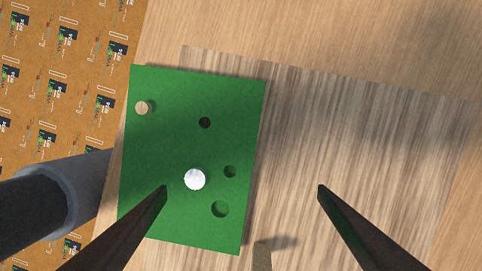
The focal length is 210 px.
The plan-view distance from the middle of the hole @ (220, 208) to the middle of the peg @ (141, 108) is 128 mm.
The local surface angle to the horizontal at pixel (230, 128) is 0 deg.
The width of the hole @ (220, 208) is 19 mm.
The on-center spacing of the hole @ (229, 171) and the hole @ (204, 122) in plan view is 55 mm.
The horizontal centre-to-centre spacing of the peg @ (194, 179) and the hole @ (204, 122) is 57 mm.
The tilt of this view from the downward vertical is 7 deg.
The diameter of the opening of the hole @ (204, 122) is 12 mm.
